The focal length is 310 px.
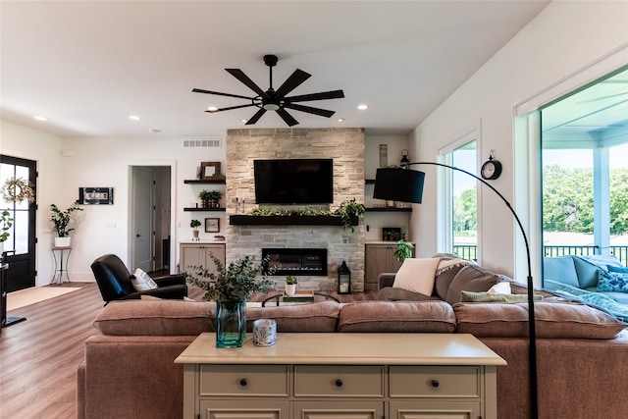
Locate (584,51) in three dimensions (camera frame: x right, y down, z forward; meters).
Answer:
(1.73, -1.01, 2.00)

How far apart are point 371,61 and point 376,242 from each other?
131 inches

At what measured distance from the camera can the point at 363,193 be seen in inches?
219

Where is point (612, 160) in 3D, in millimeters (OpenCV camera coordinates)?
(2105, -346, 2205)

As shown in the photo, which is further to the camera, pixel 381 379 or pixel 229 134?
pixel 229 134

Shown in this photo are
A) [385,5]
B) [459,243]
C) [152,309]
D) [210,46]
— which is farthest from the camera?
[459,243]

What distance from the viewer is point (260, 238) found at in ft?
18.5

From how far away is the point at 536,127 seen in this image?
8.91 feet

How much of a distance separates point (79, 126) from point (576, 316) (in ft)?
22.7

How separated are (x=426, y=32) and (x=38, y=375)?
4.38 metres

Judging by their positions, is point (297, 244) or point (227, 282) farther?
point (297, 244)

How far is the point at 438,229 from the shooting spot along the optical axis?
4684 mm

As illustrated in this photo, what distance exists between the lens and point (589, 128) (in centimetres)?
241

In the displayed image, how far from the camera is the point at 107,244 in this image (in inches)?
243

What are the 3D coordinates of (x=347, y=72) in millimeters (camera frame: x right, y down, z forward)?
(365, -1481, 3375)

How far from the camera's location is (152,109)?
15.0 feet

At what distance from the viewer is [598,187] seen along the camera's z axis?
91.3 inches

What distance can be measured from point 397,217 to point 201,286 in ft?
16.4

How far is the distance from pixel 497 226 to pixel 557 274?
0.61 meters

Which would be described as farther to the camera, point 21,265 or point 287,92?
point 21,265

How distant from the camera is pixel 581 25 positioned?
202 centimetres

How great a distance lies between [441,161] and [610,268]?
2.60 metres

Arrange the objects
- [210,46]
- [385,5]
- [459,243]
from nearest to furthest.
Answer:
[385,5] → [210,46] → [459,243]
